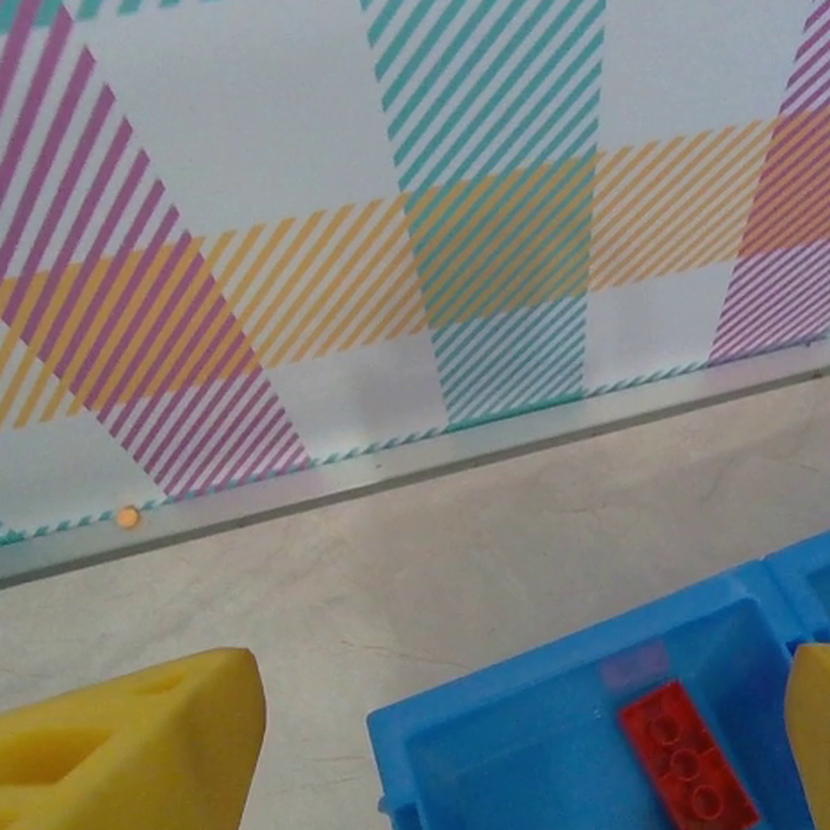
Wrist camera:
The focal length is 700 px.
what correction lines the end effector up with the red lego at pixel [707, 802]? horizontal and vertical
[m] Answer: right by 0.081, down by 0.203
